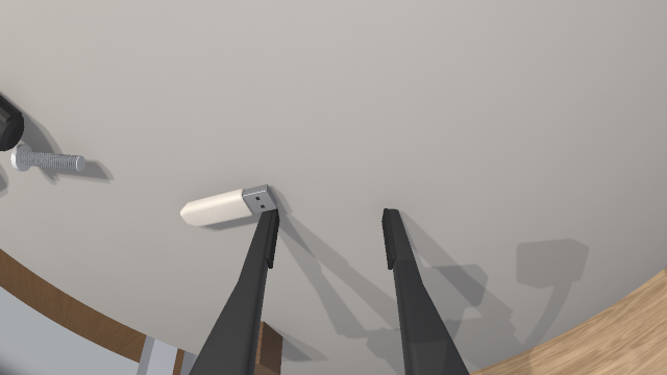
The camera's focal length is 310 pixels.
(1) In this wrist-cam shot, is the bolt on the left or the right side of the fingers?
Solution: Left.
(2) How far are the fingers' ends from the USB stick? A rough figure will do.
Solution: 48mm.
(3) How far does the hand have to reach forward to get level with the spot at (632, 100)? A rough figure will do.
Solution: 6mm.
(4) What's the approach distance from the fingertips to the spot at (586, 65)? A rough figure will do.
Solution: 5mm.
